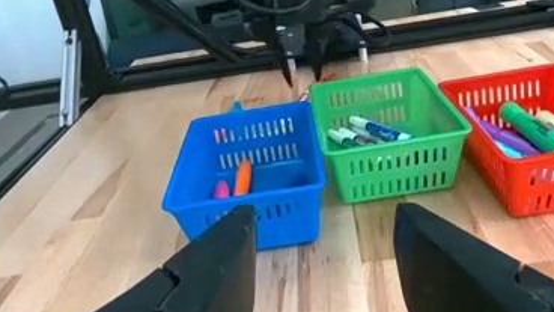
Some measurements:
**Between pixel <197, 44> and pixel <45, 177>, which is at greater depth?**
pixel <197, 44>

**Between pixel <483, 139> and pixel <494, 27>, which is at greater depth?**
pixel <494, 27>

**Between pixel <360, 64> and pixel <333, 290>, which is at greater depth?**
pixel <360, 64>

